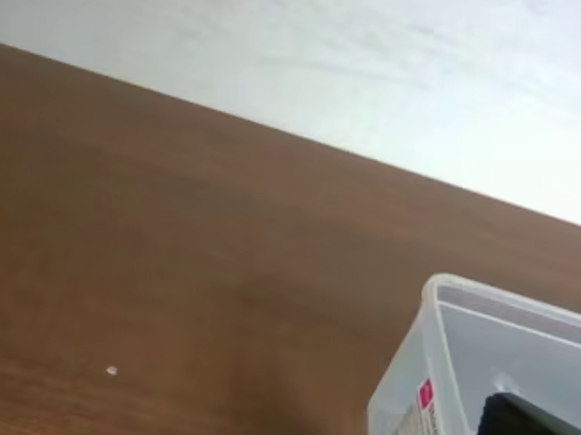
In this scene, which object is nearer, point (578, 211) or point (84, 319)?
point (84, 319)

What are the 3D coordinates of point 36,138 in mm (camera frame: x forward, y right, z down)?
(463, -215, -67)

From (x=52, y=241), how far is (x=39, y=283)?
0.042 meters

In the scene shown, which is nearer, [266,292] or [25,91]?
[266,292]

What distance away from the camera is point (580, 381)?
34.6cm

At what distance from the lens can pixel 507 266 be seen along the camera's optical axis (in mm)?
571

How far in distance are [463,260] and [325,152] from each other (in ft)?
0.601

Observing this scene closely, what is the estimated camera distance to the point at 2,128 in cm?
46.0

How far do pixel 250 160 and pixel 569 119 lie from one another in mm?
340

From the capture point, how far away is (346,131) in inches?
25.59

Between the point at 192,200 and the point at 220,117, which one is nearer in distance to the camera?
the point at 192,200

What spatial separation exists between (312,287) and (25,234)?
8.25 inches

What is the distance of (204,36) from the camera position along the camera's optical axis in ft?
1.934

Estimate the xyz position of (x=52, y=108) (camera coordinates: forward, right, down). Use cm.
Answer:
(51.3, -22.2, -10.2)

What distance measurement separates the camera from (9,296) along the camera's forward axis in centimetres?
32.2

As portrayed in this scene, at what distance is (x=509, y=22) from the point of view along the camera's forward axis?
587 millimetres

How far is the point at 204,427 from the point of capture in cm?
30.3

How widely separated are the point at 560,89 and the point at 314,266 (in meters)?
0.346

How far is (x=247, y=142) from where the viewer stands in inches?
23.28

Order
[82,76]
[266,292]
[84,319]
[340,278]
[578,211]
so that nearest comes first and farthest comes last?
[84,319]
[266,292]
[340,278]
[82,76]
[578,211]

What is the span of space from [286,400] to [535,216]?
456 mm

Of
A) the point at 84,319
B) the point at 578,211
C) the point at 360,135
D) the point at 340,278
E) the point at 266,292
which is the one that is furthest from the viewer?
the point at 578,211

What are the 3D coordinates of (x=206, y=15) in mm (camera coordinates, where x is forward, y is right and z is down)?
(577, -86, -205)
